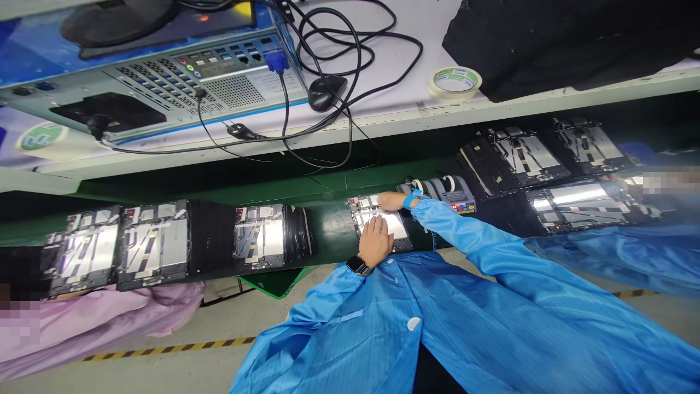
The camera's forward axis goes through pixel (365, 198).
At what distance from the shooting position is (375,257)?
425 mm

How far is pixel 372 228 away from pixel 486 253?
26.6 centimetres

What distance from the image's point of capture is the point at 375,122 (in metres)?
0.33

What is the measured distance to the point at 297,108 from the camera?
356mm

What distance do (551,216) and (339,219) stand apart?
0.67 m

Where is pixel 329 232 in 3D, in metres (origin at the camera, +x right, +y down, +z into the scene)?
(-0.150, 0.186, 0.716)

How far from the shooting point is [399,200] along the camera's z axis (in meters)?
0.43

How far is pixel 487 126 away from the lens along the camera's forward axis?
509 mm

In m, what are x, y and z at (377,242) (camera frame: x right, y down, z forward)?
(0.031, 0.152, 0.446)

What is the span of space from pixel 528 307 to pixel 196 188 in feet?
4.20

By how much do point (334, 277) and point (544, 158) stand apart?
697mm

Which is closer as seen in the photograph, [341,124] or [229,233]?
[341,124]

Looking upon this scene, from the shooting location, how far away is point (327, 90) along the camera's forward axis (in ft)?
1.06

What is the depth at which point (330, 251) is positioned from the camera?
27.74 inches

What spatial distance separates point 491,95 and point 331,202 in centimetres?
63.9

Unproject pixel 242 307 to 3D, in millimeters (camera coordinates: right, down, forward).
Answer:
(-1003, 1175, 1390)

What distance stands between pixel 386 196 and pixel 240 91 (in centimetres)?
40.6

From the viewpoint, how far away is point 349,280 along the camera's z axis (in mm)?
386

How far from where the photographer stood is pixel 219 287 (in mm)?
1393
